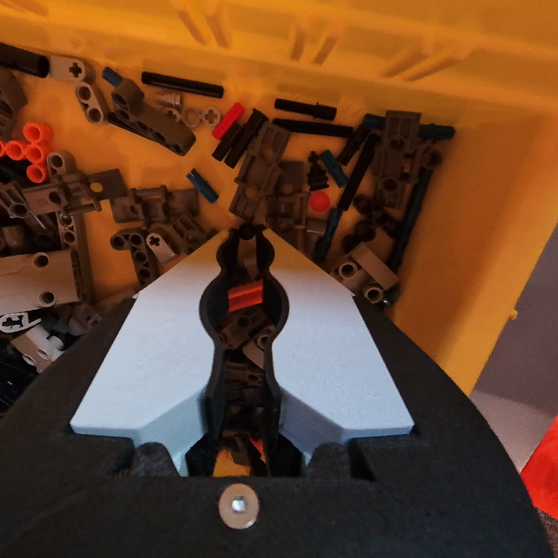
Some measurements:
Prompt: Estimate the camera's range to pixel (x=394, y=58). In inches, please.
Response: It's about 3.0 in away.

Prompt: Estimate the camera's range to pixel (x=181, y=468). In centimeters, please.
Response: About 7.9 cm from the camera.

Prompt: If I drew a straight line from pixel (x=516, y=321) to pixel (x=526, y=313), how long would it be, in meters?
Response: 0.006 m

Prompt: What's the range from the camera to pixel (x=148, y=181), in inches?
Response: About 5.6 in from the camera.

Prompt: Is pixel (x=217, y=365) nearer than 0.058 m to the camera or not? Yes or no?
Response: no

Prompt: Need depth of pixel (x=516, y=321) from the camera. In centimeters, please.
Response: That's 17.7 cm.

